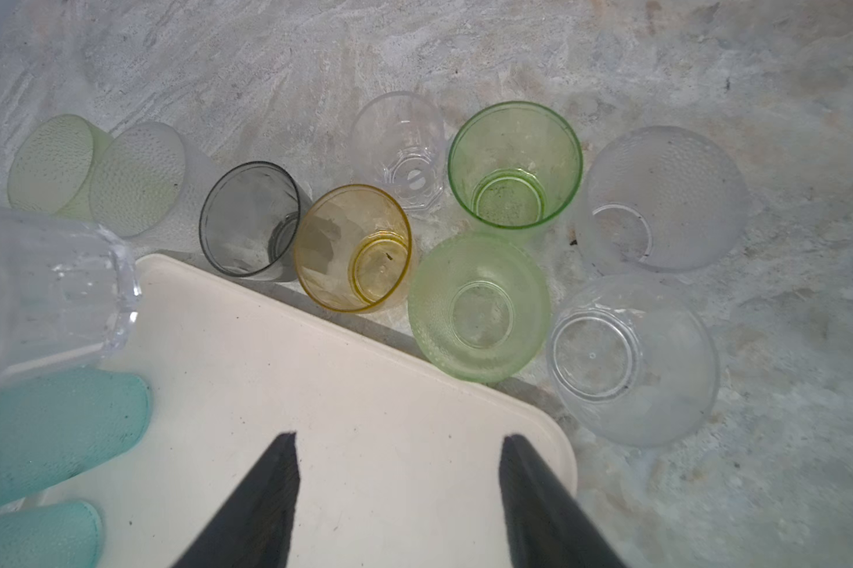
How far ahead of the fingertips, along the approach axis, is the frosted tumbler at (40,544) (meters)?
0.086m
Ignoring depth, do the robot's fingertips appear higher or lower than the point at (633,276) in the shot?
lower
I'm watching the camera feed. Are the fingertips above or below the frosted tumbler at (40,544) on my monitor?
above
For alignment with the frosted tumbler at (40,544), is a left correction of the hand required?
yes
